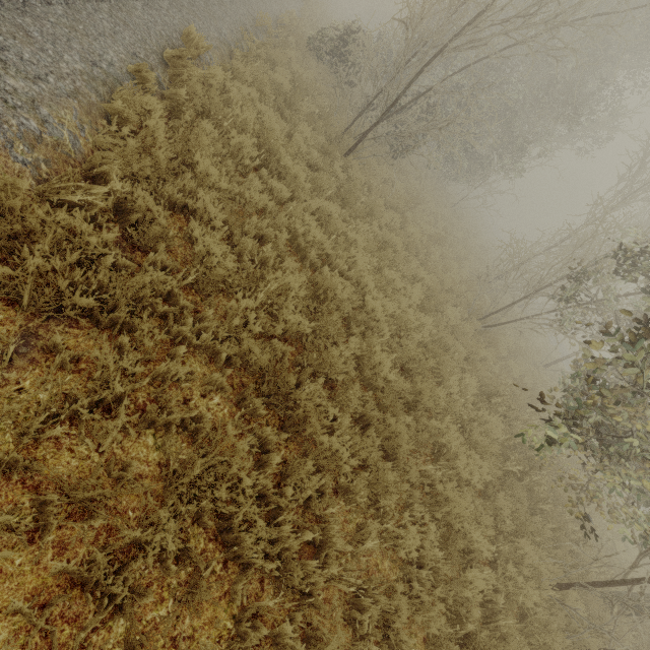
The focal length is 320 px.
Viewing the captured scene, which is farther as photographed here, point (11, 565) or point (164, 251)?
point (164, 251)

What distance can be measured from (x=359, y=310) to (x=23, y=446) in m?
5.19

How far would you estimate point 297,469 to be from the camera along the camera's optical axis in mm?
3484

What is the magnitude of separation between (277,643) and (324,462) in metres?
1.54

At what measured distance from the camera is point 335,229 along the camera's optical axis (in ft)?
23.6

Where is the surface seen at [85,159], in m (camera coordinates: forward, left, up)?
(3.63, 2.67, 1.84)

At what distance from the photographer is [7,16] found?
3361mm

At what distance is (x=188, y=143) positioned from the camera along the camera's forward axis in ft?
15.3

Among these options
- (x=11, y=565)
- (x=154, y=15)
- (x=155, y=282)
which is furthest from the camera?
(x=154, y=15)

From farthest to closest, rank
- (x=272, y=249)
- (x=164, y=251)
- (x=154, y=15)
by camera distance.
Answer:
(x=154, y=15), (x=272, y=249), (x=164, y=251)

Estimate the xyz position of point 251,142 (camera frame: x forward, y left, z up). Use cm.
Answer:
(566, 128, 317)

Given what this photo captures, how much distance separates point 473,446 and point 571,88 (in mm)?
17892

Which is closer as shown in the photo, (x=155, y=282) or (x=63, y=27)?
(x=155, y=282)

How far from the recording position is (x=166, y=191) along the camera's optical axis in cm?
409

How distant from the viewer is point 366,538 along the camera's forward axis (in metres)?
3.83

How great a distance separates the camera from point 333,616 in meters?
3.29

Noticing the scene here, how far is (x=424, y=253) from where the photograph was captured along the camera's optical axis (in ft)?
39.4

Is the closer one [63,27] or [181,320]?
[181,320]

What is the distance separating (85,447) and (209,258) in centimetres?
224

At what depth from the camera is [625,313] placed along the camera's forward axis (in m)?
4.81

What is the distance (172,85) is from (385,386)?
237 inches

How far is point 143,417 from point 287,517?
5.31ft

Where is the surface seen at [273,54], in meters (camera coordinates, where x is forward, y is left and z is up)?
(9.55, 1.51, 7.95)
